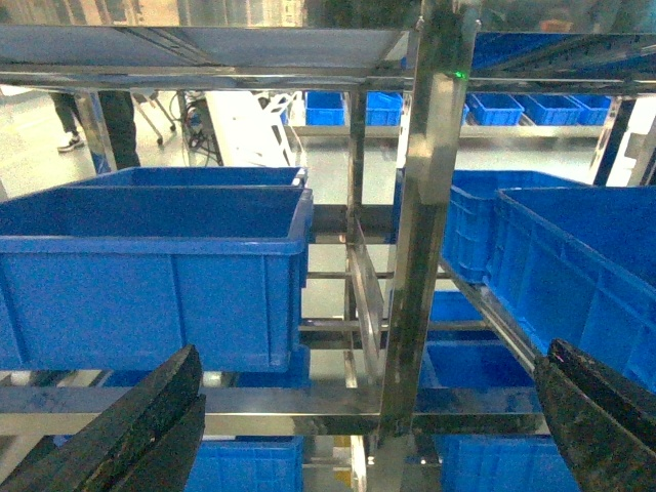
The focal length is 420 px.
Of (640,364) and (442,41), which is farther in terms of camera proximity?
(640,364)

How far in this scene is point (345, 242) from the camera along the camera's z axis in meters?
1.075

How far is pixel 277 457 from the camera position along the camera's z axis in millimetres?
705

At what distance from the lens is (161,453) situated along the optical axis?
81 millimetres

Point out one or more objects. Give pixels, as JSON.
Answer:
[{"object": "steel shelf", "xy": [425, 205]}]

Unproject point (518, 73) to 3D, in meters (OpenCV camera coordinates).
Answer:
(0.249, -0.256, 0.573)

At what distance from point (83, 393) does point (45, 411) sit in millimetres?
38

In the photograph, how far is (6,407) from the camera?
46.5cm

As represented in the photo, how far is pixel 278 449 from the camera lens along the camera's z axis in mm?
698

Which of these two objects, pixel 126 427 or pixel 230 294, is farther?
pixel 230 294

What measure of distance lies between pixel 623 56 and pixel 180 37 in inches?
16.80

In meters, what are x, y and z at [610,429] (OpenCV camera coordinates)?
(0.051, 0.033, 0.078)

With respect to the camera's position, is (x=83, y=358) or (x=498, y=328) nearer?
(x=83, y=358)

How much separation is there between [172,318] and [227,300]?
0.068 meters

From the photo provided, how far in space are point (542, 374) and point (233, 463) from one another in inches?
28.67

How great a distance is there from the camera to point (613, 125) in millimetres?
1032

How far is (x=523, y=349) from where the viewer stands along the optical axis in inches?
23.36

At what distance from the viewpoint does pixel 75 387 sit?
1.605 ft
